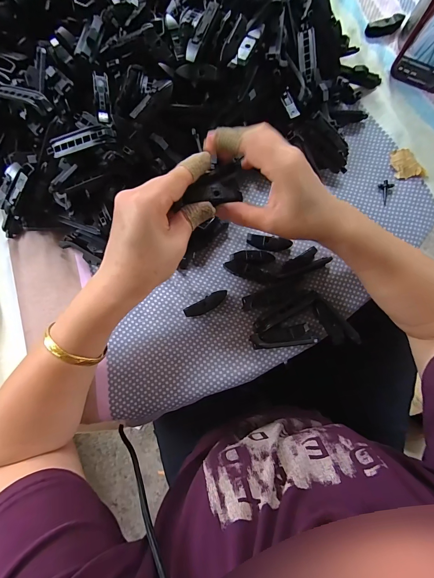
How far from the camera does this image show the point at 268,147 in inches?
8.79

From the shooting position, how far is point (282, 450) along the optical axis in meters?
0.288

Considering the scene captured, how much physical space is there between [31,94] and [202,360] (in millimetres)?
327

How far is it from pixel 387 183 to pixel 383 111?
104 millimetres

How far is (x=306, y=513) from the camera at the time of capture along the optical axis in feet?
0.695

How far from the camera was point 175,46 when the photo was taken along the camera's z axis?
293 millimetres

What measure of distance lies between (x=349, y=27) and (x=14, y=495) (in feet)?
2.104

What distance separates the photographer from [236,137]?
0.228m

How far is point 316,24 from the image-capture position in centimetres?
32.1

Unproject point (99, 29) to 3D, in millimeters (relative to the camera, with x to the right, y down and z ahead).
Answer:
(-126, -278, 299)

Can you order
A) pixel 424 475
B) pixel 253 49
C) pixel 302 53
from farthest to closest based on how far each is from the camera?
pixel 302 53 > pixel 253 49 > pixel 424 475

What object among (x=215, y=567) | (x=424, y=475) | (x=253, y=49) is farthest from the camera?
(x=253, y=49)

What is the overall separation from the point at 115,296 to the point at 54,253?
0.167 m

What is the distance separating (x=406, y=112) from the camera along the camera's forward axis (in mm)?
368

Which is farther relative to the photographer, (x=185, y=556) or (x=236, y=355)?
(x=236, y=355)

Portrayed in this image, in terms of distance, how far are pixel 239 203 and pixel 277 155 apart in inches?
1.89

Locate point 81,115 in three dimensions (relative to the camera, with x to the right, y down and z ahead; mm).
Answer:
(-140, -179, 289)

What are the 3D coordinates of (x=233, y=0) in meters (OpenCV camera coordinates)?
(0.016, -0.283, 0.274)

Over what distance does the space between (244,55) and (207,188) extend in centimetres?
14.2

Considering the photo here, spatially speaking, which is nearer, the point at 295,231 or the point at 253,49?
the point at 295,231

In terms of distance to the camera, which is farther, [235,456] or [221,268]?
[221,268]

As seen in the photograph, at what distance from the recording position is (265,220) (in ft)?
0.785

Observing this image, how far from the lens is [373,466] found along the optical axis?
0.788 ft
